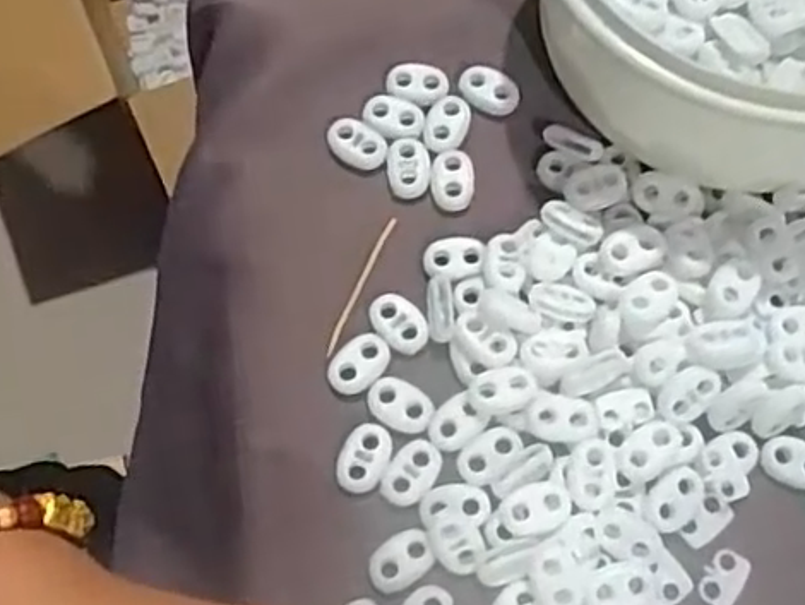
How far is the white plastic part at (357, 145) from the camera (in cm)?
34.7
